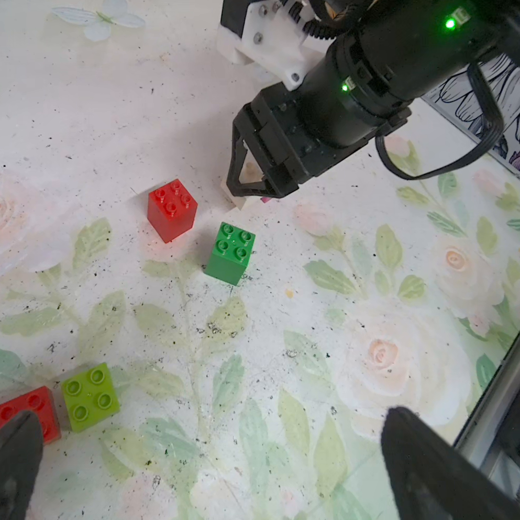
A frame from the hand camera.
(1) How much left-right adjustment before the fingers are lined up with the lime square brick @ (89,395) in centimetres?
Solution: left 8.4 centimetres
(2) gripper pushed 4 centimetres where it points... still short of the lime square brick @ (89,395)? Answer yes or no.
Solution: yes
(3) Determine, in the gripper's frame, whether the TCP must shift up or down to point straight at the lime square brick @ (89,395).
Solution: down
